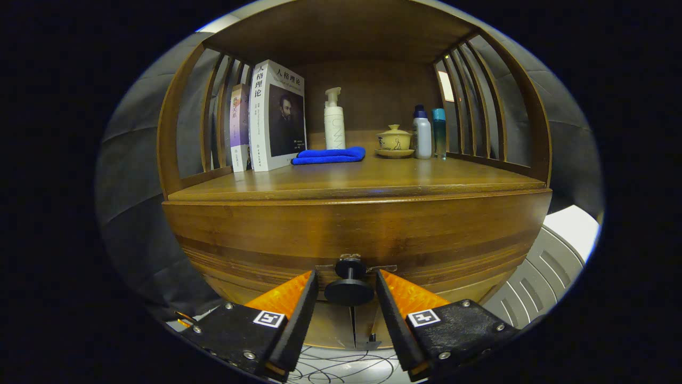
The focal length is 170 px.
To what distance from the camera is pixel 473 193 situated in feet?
0.394

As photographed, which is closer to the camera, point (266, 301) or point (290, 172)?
point (266, 301)

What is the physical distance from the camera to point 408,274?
14.0 cm

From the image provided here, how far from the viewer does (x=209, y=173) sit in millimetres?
250

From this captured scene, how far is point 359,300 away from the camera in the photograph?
10.5 centimetres

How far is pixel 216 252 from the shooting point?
153 mm

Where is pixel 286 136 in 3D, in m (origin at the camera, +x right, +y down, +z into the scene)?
(-0.123, -0.147, 0.321)

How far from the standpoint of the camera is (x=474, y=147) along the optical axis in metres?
0.284

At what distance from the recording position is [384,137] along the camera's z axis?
33.6 cm

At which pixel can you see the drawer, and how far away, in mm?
[351,235], 131 mm

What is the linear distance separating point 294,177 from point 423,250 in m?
0.157

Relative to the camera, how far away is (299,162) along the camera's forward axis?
0.323m

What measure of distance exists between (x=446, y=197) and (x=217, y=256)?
0.811ft

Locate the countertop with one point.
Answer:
[404, 176]

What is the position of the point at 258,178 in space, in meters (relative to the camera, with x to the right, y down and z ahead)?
(-0.116, -0.031, 0.209)

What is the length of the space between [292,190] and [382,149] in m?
0.279

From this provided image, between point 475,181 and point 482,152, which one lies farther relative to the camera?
point 482,152

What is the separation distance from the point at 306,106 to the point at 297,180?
38.0 cm

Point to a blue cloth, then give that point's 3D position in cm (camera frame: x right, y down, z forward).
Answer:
(329,156), at (-3.2, -9.4, 32.2)

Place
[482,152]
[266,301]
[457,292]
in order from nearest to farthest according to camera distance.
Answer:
[266,301], [457,292], [482,152]
